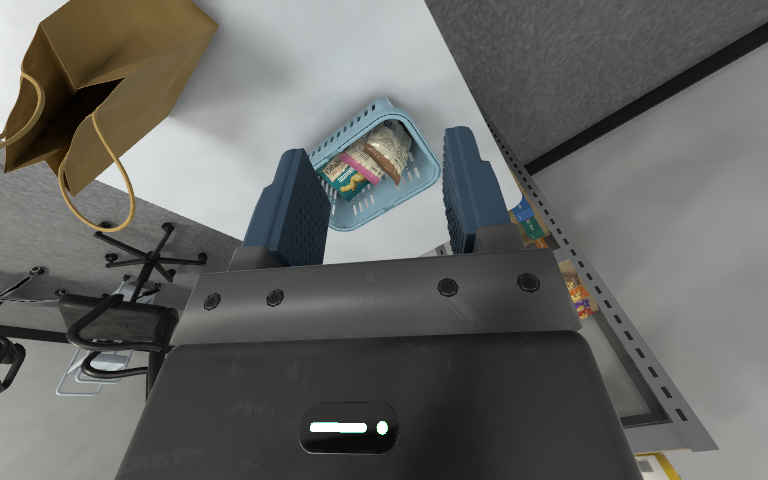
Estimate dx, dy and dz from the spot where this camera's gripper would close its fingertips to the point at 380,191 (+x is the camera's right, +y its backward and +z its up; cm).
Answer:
(-0.6, -47.9, 7.7)

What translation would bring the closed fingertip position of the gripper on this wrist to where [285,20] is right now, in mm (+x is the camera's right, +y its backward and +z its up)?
(-145, -277, 296)

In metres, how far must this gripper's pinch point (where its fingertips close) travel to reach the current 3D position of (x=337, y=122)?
0.47

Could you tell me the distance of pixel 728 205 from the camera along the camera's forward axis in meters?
1.07

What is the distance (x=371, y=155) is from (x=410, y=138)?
13.9 centimetres

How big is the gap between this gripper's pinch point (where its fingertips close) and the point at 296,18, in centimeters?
42.7

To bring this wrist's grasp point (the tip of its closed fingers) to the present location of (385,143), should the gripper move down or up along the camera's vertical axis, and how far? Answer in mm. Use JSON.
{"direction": "up", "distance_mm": 142}

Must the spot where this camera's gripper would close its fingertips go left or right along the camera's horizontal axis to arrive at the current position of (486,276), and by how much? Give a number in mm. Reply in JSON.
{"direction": "right", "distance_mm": 26}

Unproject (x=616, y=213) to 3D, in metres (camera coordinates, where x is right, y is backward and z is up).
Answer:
(1.119, -1.302, 0.128)

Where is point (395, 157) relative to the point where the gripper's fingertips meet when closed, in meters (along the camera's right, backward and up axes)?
(0.024, -0.381, 0.123)

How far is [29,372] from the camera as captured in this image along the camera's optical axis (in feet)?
7.88

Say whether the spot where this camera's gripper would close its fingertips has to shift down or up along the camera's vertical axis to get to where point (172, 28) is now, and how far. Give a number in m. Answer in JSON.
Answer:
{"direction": "up", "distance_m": 0.226}

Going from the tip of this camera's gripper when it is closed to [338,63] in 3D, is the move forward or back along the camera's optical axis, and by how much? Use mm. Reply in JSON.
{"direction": "forward", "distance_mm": 331}

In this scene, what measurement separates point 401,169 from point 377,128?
0.09m

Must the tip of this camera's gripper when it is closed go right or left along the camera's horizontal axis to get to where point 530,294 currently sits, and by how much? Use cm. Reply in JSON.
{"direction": "right", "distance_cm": 3.4}

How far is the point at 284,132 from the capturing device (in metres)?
0.54

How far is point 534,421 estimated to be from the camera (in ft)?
0.15

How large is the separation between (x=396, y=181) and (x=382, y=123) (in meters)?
0.11

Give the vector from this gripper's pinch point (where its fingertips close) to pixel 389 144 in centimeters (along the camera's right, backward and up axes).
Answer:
(1.2, -36.4, 14.2)

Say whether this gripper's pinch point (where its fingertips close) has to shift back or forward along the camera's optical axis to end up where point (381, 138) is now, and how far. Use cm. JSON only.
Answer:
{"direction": "forward", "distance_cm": 35.7}
